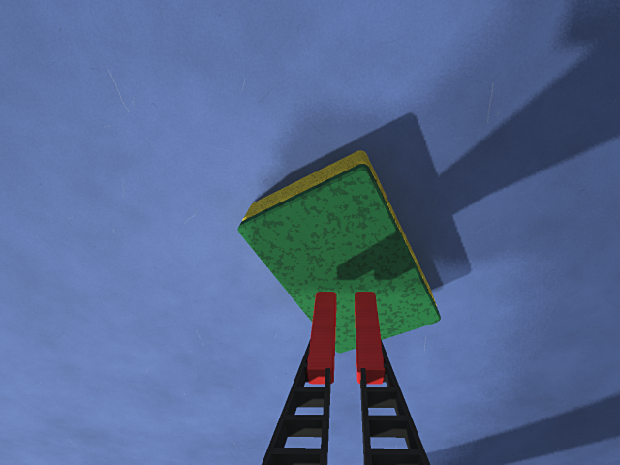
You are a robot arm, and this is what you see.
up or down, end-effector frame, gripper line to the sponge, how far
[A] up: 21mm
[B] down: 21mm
A
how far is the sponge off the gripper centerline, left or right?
left: 2mm
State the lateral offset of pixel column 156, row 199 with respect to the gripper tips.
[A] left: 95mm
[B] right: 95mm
A
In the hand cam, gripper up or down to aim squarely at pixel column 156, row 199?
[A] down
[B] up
B
